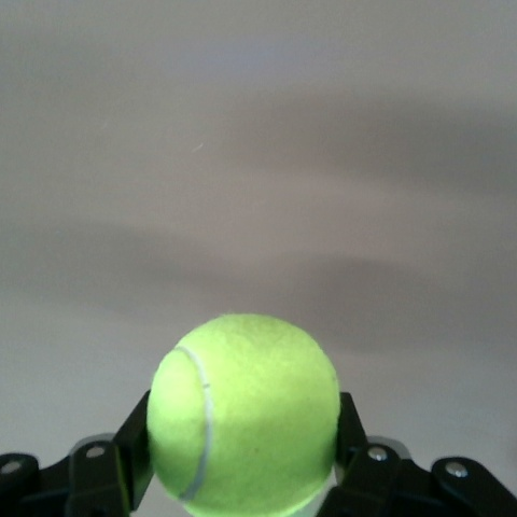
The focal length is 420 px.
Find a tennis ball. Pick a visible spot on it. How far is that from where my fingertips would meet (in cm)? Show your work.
Where the fingertips would meet: at (250, 411), depth ≈ 16.4 cm
Tennis ball: at (243, 409), depth ≈ 11.7 cm
Ahead = object depth - fingertip depth = 11.7 - 16.4 = -4.7 cm
Right of the fingertips ≈ 0.1 cm
Down from the fingertips ≈ -1.8 cm
Total distance = sqrt(ahead^2 + right^2 + down^2) = sqrt((-4.7)^2 + 0.1^2 + (-1.8)^2) = 5.0 cm
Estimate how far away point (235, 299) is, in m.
0.22
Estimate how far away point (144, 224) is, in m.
0.20
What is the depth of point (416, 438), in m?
0.27
